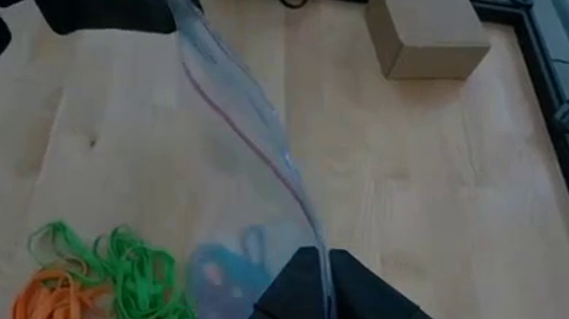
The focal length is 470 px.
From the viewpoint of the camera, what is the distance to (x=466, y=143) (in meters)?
0.512

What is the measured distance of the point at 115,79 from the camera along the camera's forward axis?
0.473 m

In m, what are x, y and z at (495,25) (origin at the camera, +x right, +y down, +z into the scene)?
(0.275, -0.175, 0.632)

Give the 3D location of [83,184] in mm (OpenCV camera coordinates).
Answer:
(-174, 22, 405)

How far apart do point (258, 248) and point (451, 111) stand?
0.278 metres

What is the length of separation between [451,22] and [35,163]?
448 millimetres

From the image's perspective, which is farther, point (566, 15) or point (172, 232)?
point (566, 15)

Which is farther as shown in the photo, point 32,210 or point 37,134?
point 37,134

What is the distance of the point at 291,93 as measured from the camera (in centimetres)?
50.5

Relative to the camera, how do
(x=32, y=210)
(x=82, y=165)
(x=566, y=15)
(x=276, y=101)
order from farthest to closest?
(x=566, y=15) > (x=276, y=101) > (x=82, y=165) > (x=32, y=210)

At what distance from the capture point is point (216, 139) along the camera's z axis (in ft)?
1.496

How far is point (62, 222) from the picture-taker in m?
0.383

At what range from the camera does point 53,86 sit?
455 mm

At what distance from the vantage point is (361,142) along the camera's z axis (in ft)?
1.596

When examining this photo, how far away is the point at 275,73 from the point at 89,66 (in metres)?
0.190

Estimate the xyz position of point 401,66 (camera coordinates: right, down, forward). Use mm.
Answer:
(128, -101, 524)

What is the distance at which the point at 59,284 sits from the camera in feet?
1.134

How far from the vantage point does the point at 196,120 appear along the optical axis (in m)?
0.464

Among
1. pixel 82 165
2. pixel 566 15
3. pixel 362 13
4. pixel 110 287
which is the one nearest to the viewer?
pixel 110 287

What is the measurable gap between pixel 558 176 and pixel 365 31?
0.888 ft

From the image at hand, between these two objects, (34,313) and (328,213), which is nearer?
(34,313)

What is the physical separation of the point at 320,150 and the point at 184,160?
0.133 meters

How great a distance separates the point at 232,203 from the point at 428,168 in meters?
0.205
